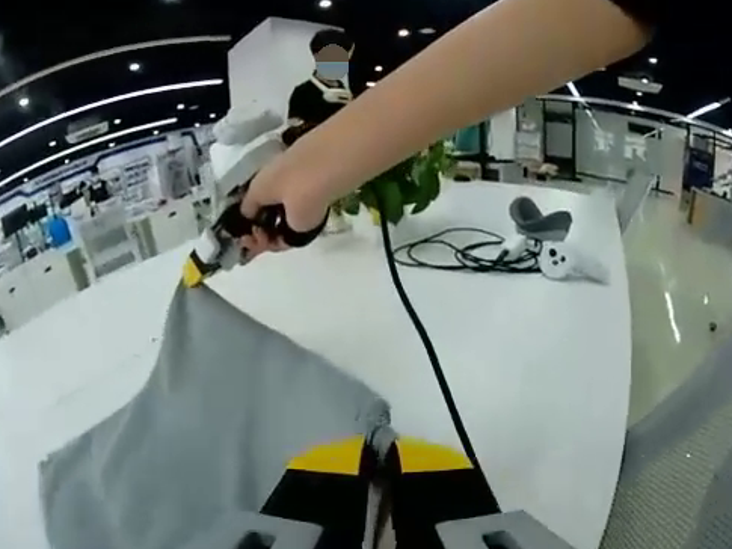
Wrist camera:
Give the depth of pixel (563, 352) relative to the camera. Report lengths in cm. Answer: Somewhere near 32.3 centimetres.
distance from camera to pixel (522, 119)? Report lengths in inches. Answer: Maybe 211.8 inches.
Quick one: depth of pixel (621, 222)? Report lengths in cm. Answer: Depth: 86.9 centimetres.
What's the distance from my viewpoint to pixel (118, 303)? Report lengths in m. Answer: 0.584 metres, roughly.
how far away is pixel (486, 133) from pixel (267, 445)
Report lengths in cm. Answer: ~196.0 centimetres
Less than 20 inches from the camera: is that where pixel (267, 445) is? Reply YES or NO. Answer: YES
